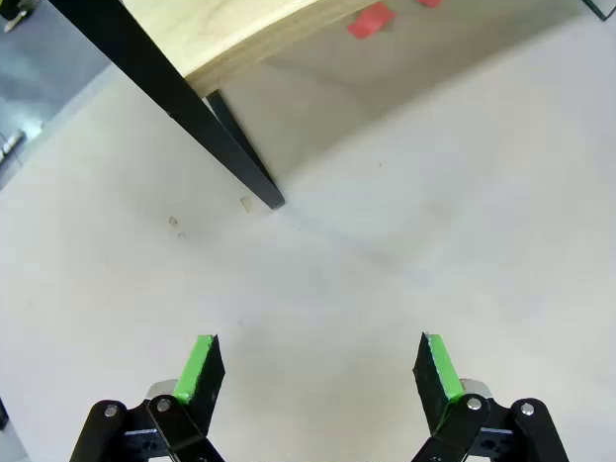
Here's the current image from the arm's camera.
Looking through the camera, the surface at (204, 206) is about 0.260 m away.
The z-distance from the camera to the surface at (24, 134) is 0.307 m.
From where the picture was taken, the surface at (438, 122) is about 0.246 m away.
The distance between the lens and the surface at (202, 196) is 0.261 m.
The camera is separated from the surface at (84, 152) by 0.286 m.
